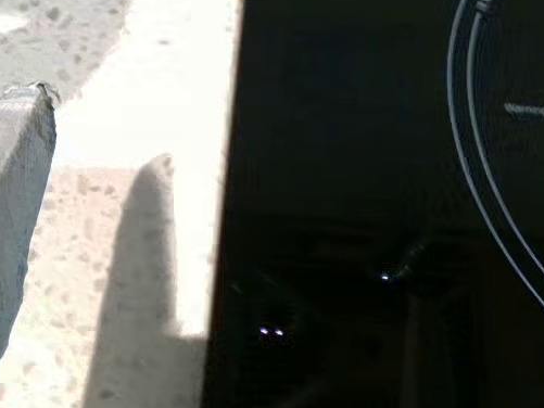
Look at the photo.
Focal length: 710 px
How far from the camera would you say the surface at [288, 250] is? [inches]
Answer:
7.0
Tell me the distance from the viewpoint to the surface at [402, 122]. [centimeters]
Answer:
19.4
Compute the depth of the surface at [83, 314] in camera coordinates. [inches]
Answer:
6.8
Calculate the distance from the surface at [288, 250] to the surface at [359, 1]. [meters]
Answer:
0.082
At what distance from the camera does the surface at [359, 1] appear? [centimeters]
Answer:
20.9
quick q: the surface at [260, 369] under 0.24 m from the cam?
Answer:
yes
